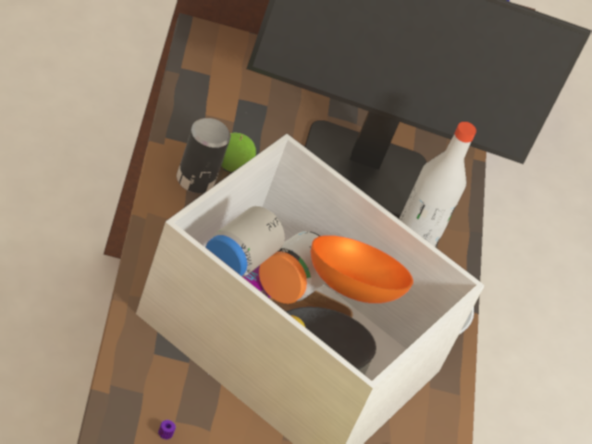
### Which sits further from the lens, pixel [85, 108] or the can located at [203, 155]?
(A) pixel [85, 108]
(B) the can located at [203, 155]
A

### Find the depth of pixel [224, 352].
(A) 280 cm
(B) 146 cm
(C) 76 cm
A

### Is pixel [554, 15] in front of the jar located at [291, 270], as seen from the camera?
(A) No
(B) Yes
A

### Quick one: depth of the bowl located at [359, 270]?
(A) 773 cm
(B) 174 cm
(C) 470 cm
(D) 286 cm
D

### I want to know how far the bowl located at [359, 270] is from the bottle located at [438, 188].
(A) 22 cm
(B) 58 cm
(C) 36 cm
A

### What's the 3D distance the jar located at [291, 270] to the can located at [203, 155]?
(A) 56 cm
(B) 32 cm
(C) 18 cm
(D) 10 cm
B

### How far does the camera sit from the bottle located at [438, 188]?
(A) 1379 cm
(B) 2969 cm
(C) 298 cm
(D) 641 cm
C

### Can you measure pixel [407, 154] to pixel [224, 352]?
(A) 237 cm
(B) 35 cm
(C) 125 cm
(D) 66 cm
D

